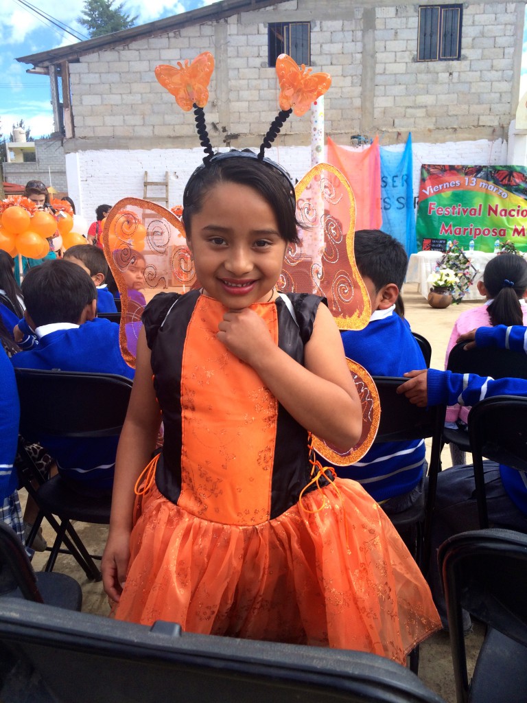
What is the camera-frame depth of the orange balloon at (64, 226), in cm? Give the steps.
Opposite edges: (66, 213), (66, 235)
Actual size parallel to the image plane ≈ 22.7 cm
Size in the image = 235 - 213 = 22 px
Focal length ≈ 520 px
Distance from the camera = focal length * actual size / size in the image = 520 * 22.7 / 22 = 536.5 cm
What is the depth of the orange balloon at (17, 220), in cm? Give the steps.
Opposite edges: (0, 220), (30, 220)
Actual size parallel to the image plane ≈ 24.1 cm
Size in the image = 30 - 0 = 30 px
Distance from the camera = focal length * actual size / size in the image = 520 * 24.1 / 30 = 417.7 cm
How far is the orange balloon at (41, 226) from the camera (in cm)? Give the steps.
Opposite edges: (43, 211), (43, 237)
Actual size parallel to the image plane ≈ 21.5 cm
Size in the image = 237 - 211 = 26 px
Distance from the camera = focal length * actual size / size in the image = 520 * 21.5 / 26 = 430.0 cm
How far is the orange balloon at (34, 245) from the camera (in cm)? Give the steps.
Opposite edges: (15, 245), (49, 245)
Actual size parallel to the image plane ≈ 26.6 cm
Size in the image = 49 - 15 = 34 px
Distance from the camera = focal length * actual size / size in the image = 520 * 26.6 / 34 = 406.8 cm
